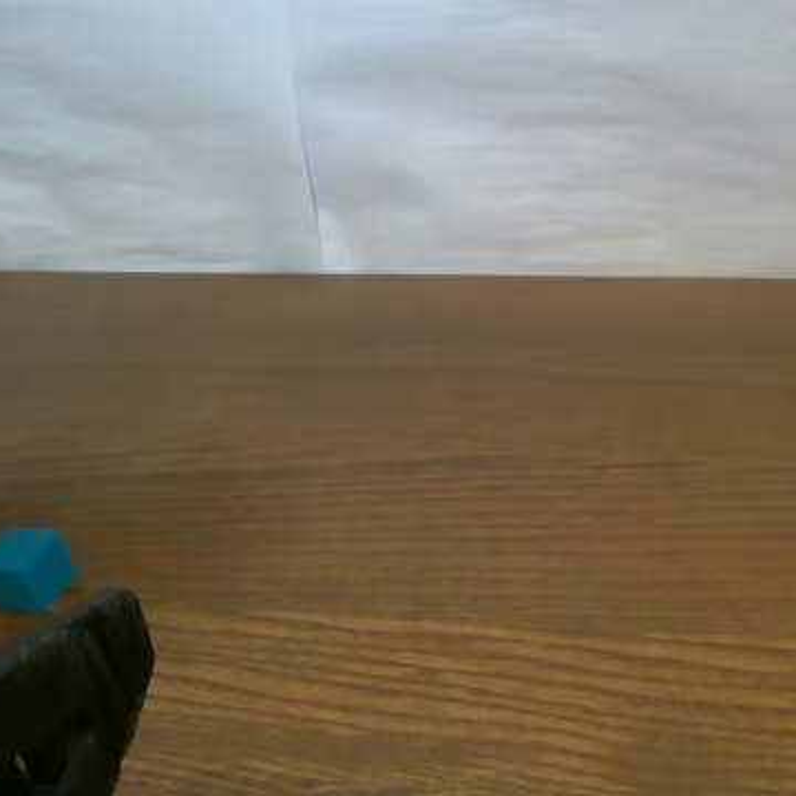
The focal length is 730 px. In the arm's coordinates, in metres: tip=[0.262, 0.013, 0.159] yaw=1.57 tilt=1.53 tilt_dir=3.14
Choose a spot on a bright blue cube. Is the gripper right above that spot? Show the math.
Bright blue cube: pixel (23, 567)
Spot straight below the gripper: below the picture
Error right in the picture ≈ -0.216 m
Error up in the picture ≈ 0.165 m
Picture right, in the arm's axes = (cos(yaw), sin(yaw)) = (cos(1.57), sin(1.57)) = (0.001, 1.000)
Picture up, in the arm's axes = (-sin(yaw), cos(yaw)) = (-1.000, 0.001)
Move = error right × picture right + error up × picture up = -0.216 × (0.001, 1.000) + 0.165 × (-1.000, 0.001) = (-0.165, -0.216) m
Target = tip + move = (0.262, 0.013) + (-0.165, -0.216) = (0.097, -0.203) m
Distance to move = √((-0.165)² + (-0.216)²) = 0.272 m
Lined up (within 0.02 m)? 0.272 ≥ 0.02, so no
